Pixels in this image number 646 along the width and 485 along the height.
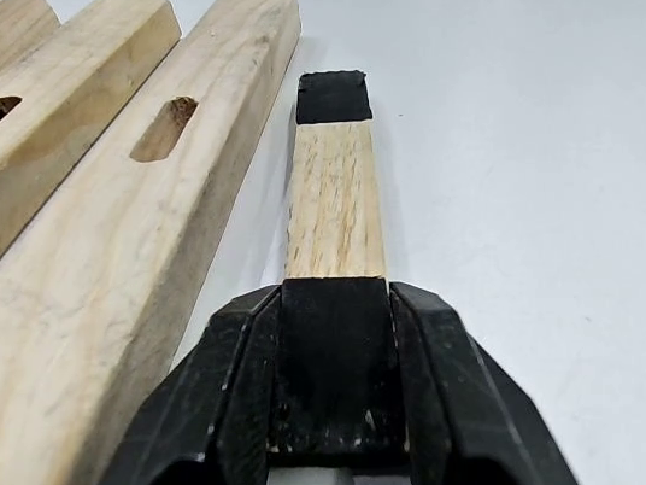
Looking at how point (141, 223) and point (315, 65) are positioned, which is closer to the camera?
point (141, 223)

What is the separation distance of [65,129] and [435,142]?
13.8 centimetres

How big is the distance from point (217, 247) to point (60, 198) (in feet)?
0.15

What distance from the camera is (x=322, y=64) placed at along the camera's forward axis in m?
0.21

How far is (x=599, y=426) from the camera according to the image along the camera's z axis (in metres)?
0.09

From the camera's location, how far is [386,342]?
8.7cm

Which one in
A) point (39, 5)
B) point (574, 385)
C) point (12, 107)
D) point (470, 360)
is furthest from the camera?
point (39, 5)

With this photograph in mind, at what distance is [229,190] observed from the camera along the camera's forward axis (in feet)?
0.44

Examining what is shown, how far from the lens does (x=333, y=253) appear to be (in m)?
0.11

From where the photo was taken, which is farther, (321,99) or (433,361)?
(321,99)

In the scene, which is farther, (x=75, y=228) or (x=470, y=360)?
(x=75, y=228)

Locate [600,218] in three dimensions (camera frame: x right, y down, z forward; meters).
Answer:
(0.099, -0.008, 0.127)

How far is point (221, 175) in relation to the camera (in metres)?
0.13

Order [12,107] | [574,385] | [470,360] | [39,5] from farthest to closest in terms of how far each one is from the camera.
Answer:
[39,5], [12,107], [574,385], [470,360]

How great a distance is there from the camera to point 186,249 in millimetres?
103

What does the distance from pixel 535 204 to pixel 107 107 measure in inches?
6.59

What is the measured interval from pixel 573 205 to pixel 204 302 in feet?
0.44

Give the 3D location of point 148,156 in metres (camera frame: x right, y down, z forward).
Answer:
(-0.060, -0.030, 0.134)

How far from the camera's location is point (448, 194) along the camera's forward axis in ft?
0.46

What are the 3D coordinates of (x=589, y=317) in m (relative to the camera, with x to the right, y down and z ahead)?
(0.080, 0.023, 0.105)

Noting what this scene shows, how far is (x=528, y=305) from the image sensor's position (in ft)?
0.36

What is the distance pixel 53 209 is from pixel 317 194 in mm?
77

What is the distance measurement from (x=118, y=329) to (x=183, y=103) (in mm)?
102
